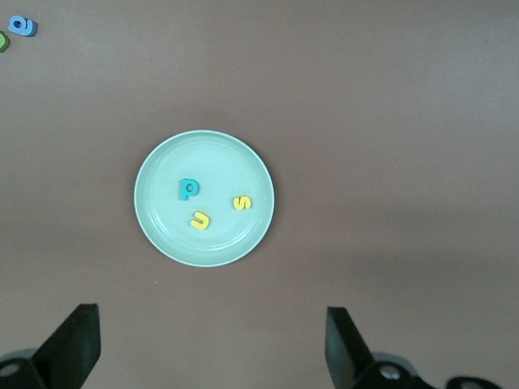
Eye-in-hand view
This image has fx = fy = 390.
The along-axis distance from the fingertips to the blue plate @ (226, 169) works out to 15.7 in.
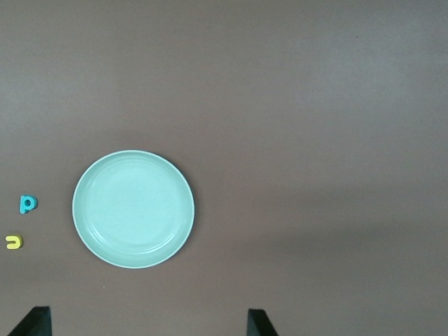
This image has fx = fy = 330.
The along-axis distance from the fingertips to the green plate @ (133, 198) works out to 15.7 in.
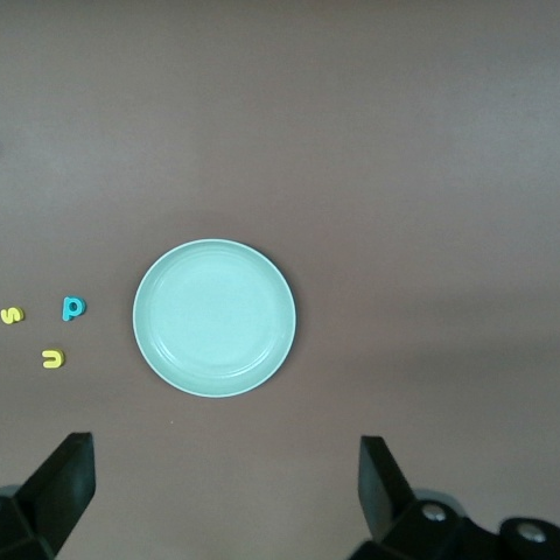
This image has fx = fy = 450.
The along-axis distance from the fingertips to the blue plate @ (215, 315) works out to 16.0 in.
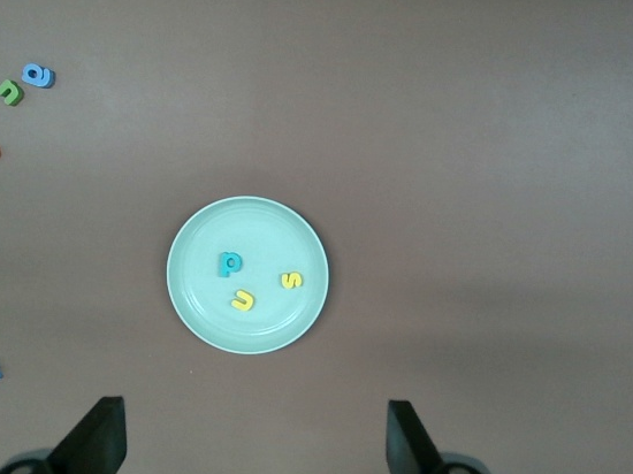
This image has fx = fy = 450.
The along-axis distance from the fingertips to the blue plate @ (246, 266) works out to 15.8 in.
